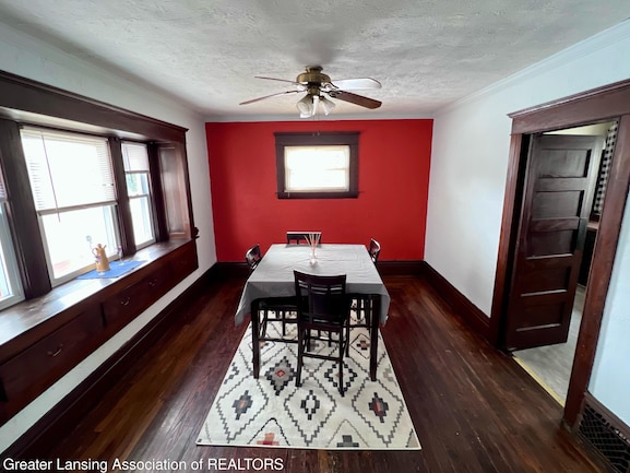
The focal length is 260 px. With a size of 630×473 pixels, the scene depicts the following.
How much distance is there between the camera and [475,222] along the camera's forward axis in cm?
300

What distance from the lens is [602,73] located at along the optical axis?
5.21ft

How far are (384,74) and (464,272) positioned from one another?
2.44 metres

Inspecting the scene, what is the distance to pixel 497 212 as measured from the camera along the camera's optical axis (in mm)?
2599

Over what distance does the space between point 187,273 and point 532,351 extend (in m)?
3.98

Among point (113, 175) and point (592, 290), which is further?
point (113, 175)

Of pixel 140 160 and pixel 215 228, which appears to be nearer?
pixel 140 160

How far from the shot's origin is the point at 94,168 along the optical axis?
8.08ft

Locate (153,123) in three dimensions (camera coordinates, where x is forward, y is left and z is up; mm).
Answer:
(2752, 1724, 1207)

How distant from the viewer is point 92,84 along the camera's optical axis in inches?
79.1

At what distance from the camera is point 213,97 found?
9.45ft

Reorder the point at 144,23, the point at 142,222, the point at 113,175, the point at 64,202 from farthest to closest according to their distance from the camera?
1. the point at 142,222
2. the point at 113,175
3. the point at 64,202
4. the point at 144,23

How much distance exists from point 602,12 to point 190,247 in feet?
13.5

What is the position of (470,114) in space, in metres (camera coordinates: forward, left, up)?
(3.02, -1.81, 1.44)

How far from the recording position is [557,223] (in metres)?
2.37

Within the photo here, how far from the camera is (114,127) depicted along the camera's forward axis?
7.37 ft

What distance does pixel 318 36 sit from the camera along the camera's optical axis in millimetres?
1547

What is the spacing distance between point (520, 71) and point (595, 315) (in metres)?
1.93

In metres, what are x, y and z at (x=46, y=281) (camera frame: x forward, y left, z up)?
(2.01, 2.05, -0.33)

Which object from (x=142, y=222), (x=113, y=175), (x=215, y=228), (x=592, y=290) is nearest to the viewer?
(x=592, y=290)

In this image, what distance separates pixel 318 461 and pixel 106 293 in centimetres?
202

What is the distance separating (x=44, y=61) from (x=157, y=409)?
2.53m

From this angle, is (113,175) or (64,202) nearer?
(64,202)
